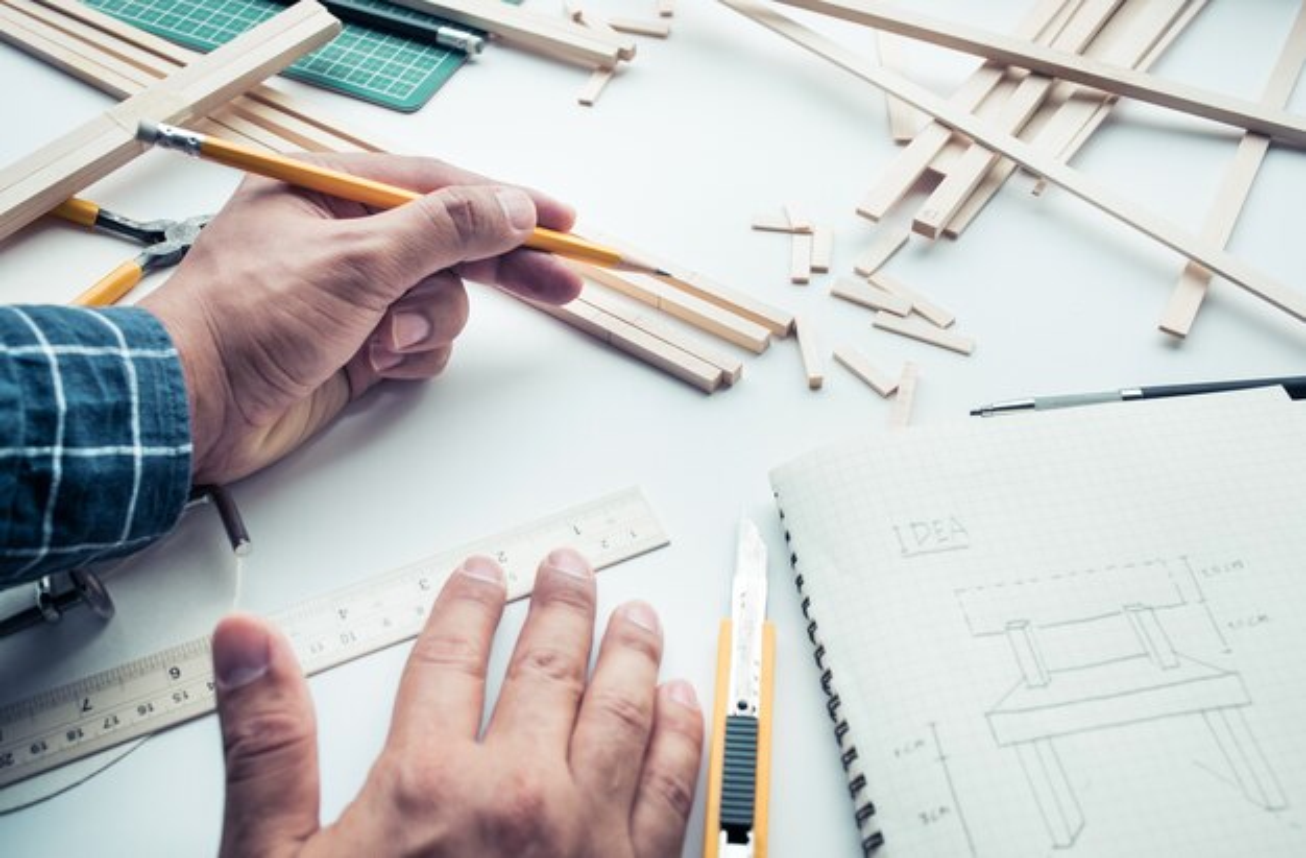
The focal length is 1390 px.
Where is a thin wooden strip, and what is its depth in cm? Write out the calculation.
Location: (712, 291)
Edges: (593, 234), (791, 328)
Size in pixels = √((791 - 593)² + (328 - 234)²) = 219 px
Actual size ≈ 8.1 cm
Depth = focal length · actual size / size in pixels = 1390 · 8.1 / 219 = 51.4 cm
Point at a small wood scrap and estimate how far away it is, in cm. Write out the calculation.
Location: (925, 332)
Edges: (875, 318), (973, 347)
Size in pixels = √((973 - 875)² + (347 - 318)²) = 102 px
Actual size ≈ 3.7 cm
Depth = focal length · actual size / size in pixels = 1390 · 3.7 / 102 = 50.4 cm
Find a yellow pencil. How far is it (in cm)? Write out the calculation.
Location: (361, 188)
Edges: (140, 130), (662, 272)
Size in pixels = √((662 - 140)² + (272 - 130)²) = 541 px
Actual size ≈ 18.5 cm
Depth = focal length · actual size / size in pixels = 1390 · 18.5 / 541 = 47.5 cm
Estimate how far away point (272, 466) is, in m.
0.472
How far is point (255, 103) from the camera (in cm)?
58.2
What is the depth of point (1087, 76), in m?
0.568
